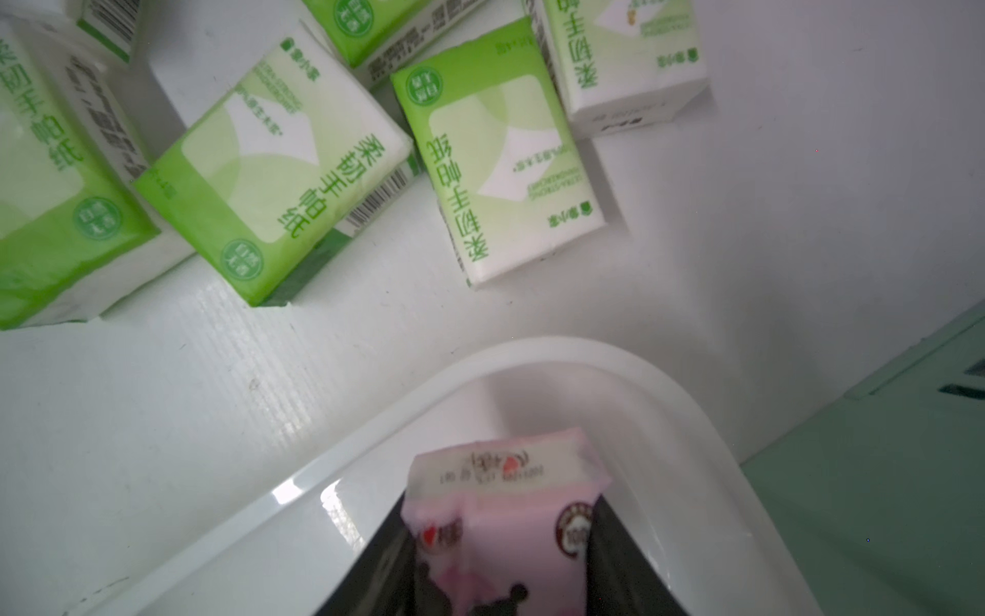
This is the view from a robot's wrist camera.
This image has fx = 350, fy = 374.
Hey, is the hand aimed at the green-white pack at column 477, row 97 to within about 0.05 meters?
No.
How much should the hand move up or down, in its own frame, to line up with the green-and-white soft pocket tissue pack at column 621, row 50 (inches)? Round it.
Up: 4 inches.
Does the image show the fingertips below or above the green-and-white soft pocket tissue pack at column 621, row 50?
Below.
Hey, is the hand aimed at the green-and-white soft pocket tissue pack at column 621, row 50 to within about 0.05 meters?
No.
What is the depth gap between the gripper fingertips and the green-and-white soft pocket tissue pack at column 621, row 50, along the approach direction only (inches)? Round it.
3 inches.
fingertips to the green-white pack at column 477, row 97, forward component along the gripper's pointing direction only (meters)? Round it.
0.07 meters.
